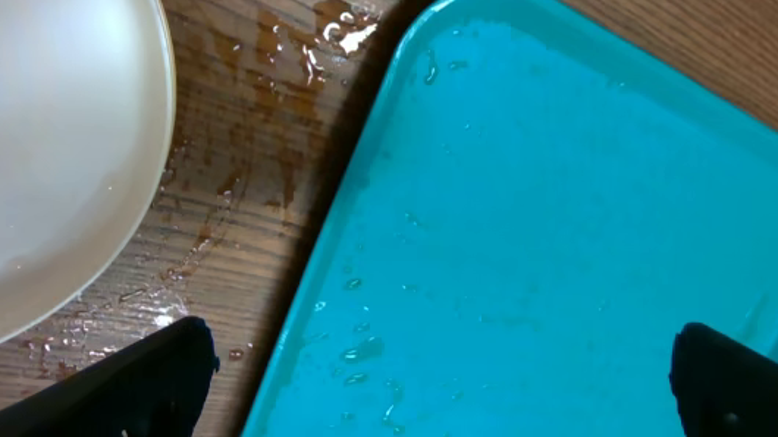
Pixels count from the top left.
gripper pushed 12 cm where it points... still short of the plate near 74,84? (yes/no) No
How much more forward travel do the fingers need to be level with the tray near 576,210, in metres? The tray near 576,210 is 0.157 m ahead.
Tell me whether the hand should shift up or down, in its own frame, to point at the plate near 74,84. Go up.
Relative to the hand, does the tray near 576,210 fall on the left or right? From what I can see, right.
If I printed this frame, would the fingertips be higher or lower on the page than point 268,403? In the frame, the fingertips appear higher than point 268,403.
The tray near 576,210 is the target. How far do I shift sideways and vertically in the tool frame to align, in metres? The gripper should go 0.074 m right and 0.062 m down.
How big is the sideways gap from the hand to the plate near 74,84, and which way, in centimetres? It's 12.2 cm left.
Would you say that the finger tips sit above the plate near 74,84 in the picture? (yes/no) No.
